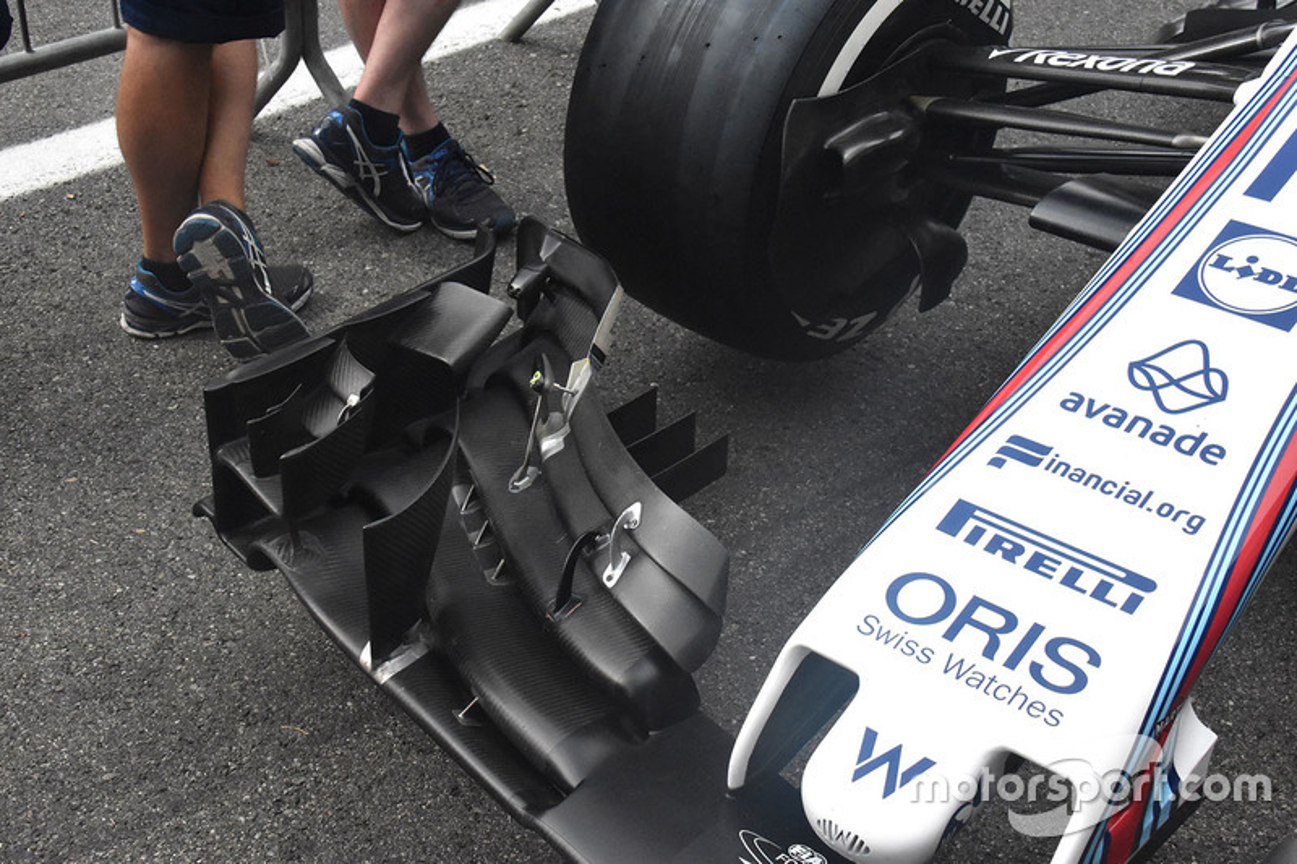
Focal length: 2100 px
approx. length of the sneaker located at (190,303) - 0.32 metres
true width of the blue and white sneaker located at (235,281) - 0.10 metres
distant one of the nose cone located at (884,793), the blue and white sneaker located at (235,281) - the blue and white sneaker
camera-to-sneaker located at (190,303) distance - 3.40 metres
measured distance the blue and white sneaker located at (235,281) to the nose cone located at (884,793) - 1.43 metres
